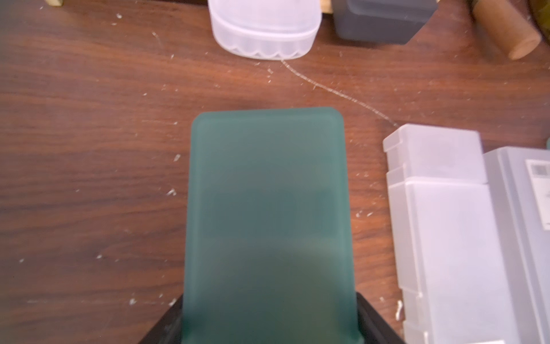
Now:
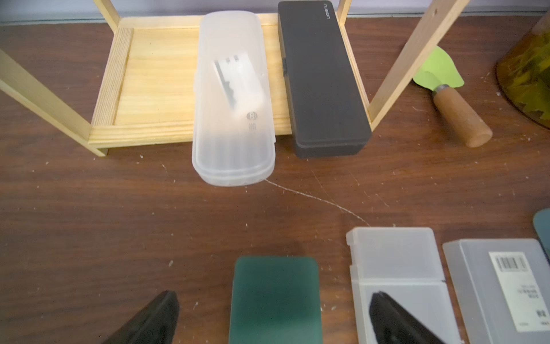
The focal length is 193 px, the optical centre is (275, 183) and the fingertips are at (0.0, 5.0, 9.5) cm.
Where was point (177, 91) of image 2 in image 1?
out of view
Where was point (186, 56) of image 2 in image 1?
out of view
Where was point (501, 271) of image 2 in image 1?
[534, 177]
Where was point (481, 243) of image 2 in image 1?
[519, 151]
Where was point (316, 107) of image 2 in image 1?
out of view
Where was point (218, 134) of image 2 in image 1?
out of view
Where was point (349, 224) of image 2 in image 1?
[386, 130]
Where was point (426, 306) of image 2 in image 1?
[468, 207]
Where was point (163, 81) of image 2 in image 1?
out of view
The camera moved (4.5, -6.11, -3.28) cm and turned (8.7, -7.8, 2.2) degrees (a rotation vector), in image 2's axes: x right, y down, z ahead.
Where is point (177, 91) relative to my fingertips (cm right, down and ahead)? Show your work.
In image 1: out of view, so can't triangulate
Depth ~ 21.4 cm
Right of the camera ~ -10.8 cm
Down from the camera ~ -9.6 cm
Offset = (right, down, depth) - fingertips = (-10.8, -9.6, 21.4) - (0.0, 5.0, 9.5) = (-10.8, -14.6, 11.9) cm
Between the fingers? no
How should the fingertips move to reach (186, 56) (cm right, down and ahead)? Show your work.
In image 1: out of view, so can't triangulate
Depth ~ 23.3 cm
Right of the camera ~ -10.8 cm
Down from the camera ~ -14.4 cm
Offset = (right, down, depth) - fingertips = (-10.8, -14.4, 23.3) - (0.0, 5.0, 9.5) = (-10.8, -19.4, 13.8) cm
Between the fingers? no
